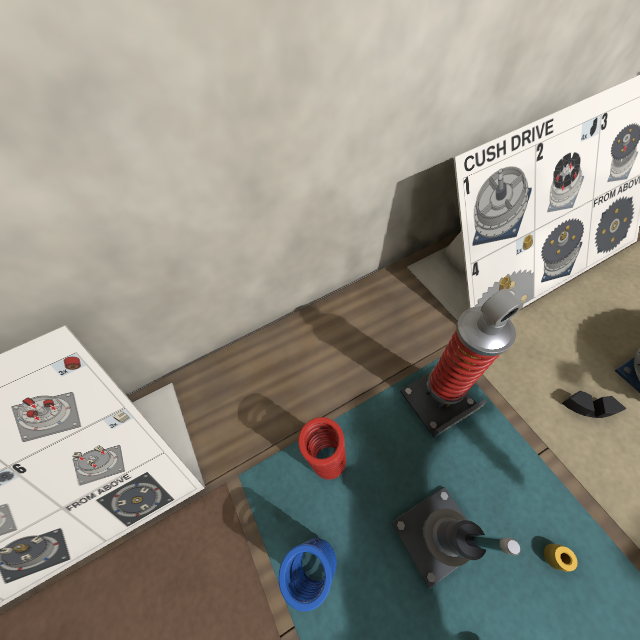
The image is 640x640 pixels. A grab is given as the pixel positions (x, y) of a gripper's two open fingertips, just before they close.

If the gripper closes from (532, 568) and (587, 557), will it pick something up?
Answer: Yes

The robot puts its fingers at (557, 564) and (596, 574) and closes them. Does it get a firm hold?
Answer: No

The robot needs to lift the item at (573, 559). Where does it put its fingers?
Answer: [[552, 534], [561, 581]]

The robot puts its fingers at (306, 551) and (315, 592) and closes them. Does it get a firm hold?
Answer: No

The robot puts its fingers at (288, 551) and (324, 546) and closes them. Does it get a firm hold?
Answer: No

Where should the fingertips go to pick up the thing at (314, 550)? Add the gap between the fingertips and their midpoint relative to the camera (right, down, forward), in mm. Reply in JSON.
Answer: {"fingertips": [[286, 541], [333, 606]], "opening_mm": 74, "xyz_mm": [-12, 265, 344]}

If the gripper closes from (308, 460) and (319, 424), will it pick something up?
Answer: No

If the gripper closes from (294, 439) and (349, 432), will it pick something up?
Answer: Yes

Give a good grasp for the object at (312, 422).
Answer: [[294, 458], [350, 433]]

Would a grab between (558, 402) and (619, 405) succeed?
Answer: Yes

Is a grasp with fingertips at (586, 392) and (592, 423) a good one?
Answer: Yes

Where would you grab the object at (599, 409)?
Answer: [[592, 394], [604, 423]]

